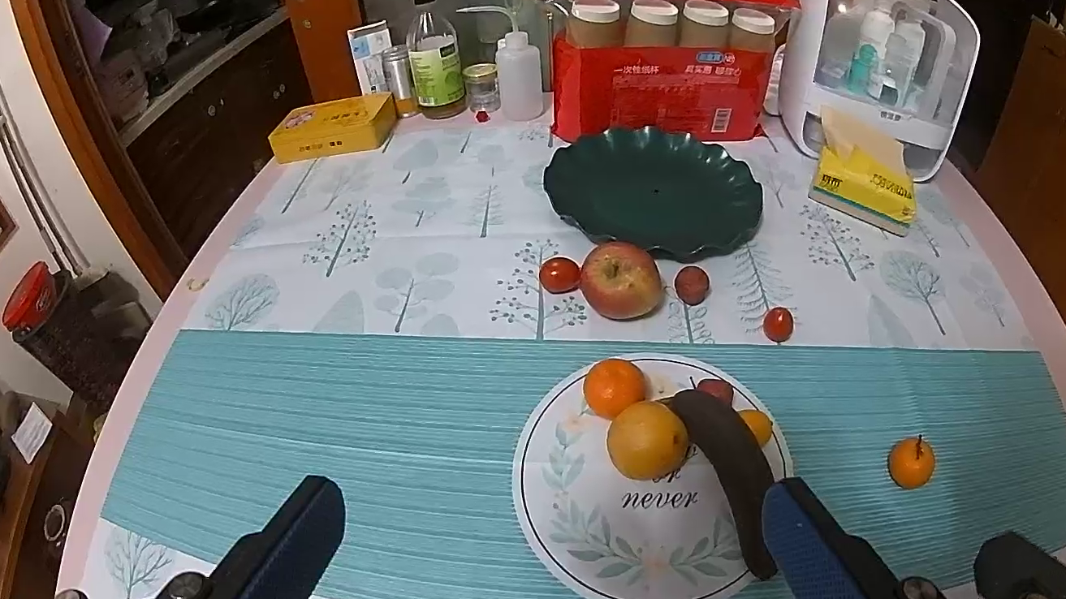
With the camera looking straight north, which compass direction, west or east, leads from the red apple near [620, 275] toward the yellow tissue pack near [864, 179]? east
In the camera's view, should the gripper head left or right to get from the red apple to the yellow tissue pack? right
